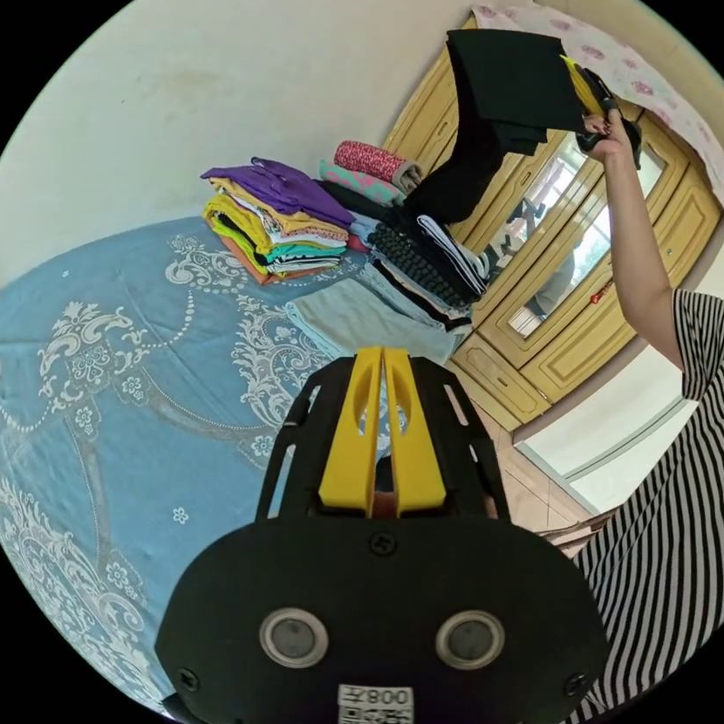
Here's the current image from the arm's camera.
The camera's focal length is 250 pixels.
Report the depth difference of the spot at x=318, y=349 with respect to the spot at x=210, y=447.
a: 0.220 m b: 0.021 m c: 0.101 m d: 0.046 m

a

The spot at x=210, y=447 and the spot at x=335, y=447: distance?
a: 0.703 m b: 0.348 m

b

Could you figure out which of the spot at x=482, y=325 and the spot at x=265, y=202 is farther away?
a: the spot at x=482, y=325 b: the spot at x=265, y=202

a

Now find how far the spot at x=318, y=349 is from the spot at x=482, y=325.
a: 1.067 m b: 0.595 m

a

Which sits in front relative to the camera, the spot at x=481, y=357 or the spot at x=335, y=447?
a: the spot at x=481, y=357 b: the spot at x=335, y=447

b

Need depth of the spot at x=293, y=271 from the camera.
a: 0.646 m b: 1.136 m

a

So how far is the spot at x=481, y=357 from the spot at x=293, y=271?
a: 2.471 m b: 0.554 m c: 1.170 m d: 0.262 m

c

